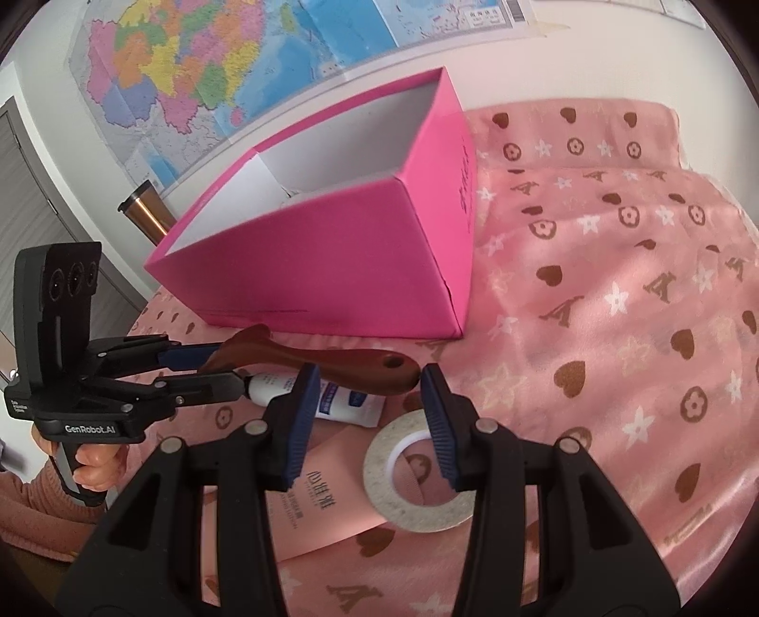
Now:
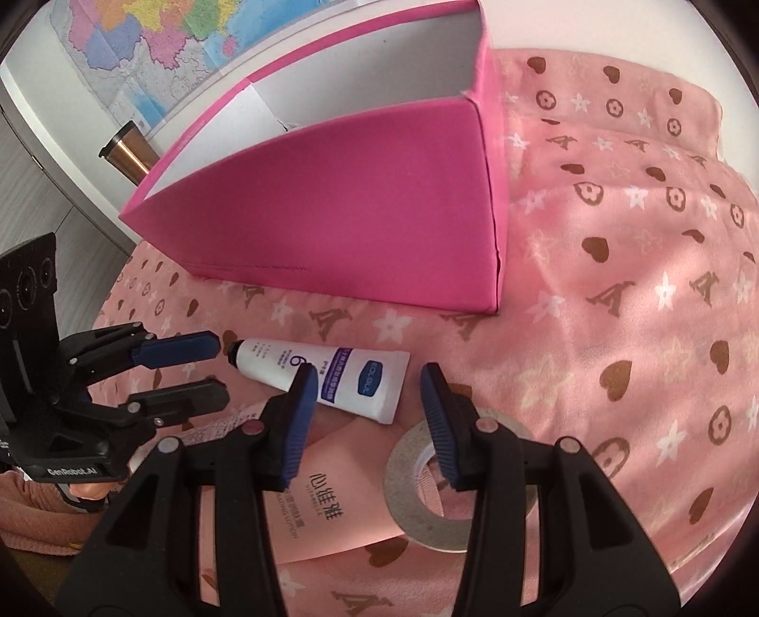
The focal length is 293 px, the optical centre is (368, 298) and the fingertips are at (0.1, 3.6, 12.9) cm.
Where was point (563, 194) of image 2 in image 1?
[519, 234]
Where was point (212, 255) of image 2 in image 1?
[226, 304]
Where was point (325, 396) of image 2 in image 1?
[322, 409]
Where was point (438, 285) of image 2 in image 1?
[409, 316]
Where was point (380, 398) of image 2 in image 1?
[367, 408]
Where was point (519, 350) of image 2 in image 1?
[478, 362]
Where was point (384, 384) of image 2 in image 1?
[370, 396]
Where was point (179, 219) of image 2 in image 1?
[195, 274]
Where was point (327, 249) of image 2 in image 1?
[320, 292]
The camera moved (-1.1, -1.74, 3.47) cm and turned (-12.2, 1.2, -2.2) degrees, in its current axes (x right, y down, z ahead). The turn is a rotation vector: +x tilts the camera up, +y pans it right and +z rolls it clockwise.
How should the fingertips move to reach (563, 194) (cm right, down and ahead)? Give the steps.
In image 1: (519, 234)
Lens distortion: too large to triangulate
Depth ≈ 13.9 cm
Right of the camera ≈ 11.8 cm
Down from the camera ≈ -6.2 cm
From the fingertips = (right, down, depth) − fingertips = (11.8, -6.2, 13.9) − (0.1, 3.6, 12.9) = (11.7, -9.8, 1.0) cm
Would the fingertips close on that exact spot? no
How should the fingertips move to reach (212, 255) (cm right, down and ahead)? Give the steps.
In image 1: (226, 304)
Lens distortion: too large to triangulate
Depth ≈ 18.2 cm
Right of the camera ≈ -10.8 cm
Down from the camera ≈ -3.0 cm
From the fingertips = (right, down, depth) − fingertips = (-10.8, -3.0, 18.2) − (0.1, 3.6, 12.9) = (-10.9, -6.6, 5.3) cm
Would the fingertips close on that exact spot? no
